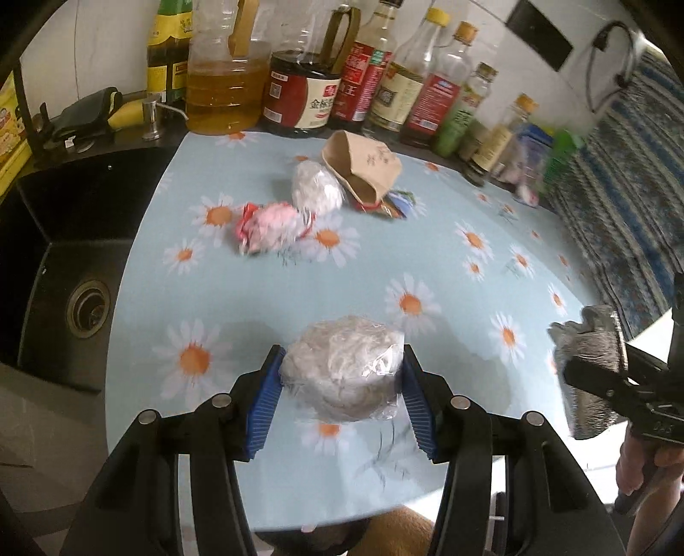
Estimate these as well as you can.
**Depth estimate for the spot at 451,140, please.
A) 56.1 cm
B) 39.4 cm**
B

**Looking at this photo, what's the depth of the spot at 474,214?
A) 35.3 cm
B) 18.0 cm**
A

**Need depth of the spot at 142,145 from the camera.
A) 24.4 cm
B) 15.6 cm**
A

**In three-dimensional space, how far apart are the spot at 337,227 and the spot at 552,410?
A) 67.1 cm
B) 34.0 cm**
B

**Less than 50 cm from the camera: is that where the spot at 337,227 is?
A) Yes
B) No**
A

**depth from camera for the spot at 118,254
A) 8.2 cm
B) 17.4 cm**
B

